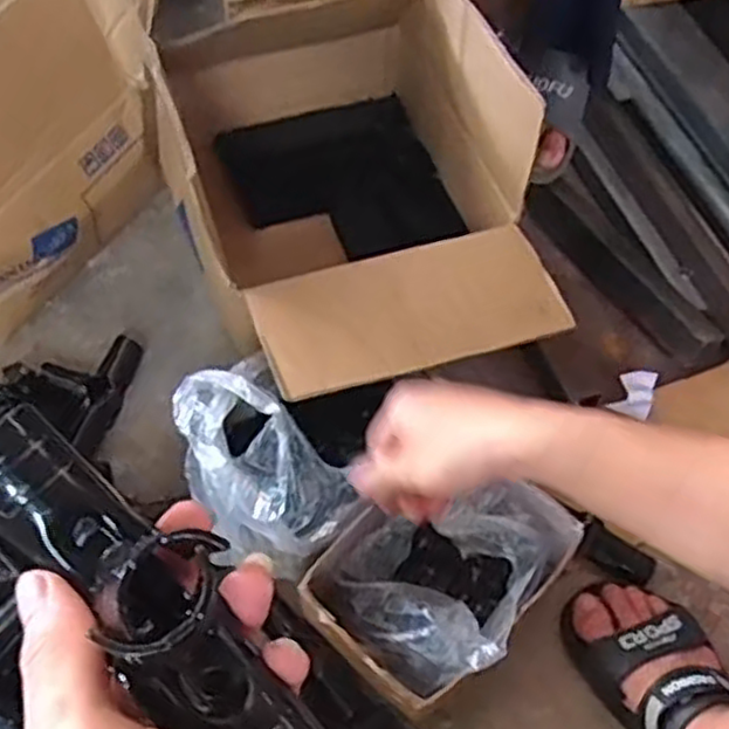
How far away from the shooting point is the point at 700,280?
88.7cm

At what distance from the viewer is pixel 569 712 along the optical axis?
0.676 m

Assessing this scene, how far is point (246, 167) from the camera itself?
0.950m

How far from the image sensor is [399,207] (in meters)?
0.935

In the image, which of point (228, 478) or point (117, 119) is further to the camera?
point (117, 119)

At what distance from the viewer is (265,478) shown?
0.657 meters

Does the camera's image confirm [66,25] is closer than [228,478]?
No

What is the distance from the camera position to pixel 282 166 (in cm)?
95.2

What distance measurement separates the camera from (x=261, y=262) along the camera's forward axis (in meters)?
0.918

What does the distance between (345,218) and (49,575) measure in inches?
29.48

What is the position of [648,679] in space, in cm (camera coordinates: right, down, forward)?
(22.9, 25.4, 63.6)

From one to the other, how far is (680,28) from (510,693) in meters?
0.825

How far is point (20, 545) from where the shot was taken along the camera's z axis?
22.9cm

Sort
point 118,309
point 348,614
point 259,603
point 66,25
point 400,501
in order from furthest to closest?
1. point 118,309
2. point 66,25
3. point 348,614
4. point 400,501
5. point 259,603

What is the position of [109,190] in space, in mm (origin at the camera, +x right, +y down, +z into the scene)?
(-274, -185, 896)

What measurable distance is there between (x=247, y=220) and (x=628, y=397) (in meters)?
0.459

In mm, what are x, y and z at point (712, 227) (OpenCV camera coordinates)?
(388, -151, 920)

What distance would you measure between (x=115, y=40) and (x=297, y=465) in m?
0.534

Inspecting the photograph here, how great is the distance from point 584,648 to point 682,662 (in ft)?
0.254

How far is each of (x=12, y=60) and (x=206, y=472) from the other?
1.394 feet

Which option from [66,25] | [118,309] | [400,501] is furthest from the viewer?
[118,309]

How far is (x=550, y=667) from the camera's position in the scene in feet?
2.287

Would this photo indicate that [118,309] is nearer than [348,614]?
No
